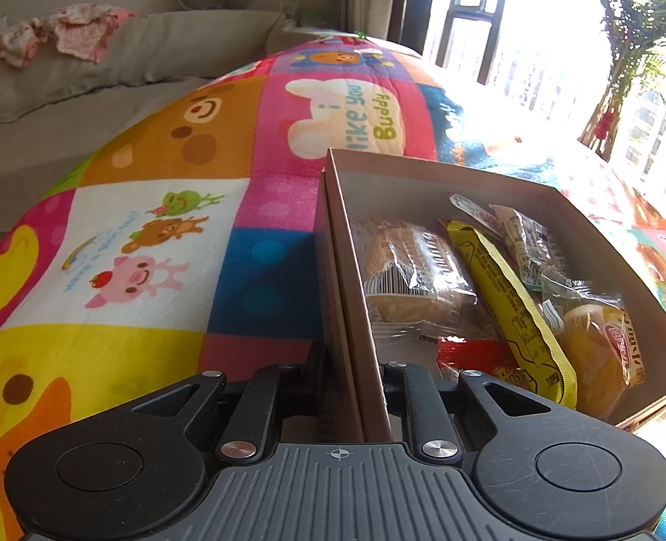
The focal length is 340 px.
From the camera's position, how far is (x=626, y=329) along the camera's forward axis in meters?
0.123

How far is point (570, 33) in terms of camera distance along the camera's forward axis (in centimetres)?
152.7

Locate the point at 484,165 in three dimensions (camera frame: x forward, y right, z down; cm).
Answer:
(36.3, 17.9, -12.4)

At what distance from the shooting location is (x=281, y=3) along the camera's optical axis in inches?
41.72

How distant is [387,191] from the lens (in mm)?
218

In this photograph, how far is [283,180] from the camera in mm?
314

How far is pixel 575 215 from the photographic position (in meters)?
0.201

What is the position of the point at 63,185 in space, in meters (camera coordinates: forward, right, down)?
(0.291, -0.310, -0.096)

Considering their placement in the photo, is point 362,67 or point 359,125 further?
point 362,67

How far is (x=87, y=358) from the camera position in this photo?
14.4 centimetres

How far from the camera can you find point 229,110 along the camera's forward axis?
0.333m

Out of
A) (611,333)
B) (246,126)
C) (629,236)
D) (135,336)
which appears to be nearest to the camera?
(611,333)

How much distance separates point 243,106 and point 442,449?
37.4cm

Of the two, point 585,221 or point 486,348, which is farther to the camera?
point 585,221

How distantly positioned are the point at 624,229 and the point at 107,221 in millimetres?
674

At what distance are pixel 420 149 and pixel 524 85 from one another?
2.670m

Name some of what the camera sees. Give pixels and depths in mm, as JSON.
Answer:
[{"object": "quilt", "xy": [155, 241], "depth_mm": 231}, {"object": "box", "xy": [520, 186], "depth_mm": 224}]

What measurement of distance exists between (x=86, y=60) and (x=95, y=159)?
1.003m
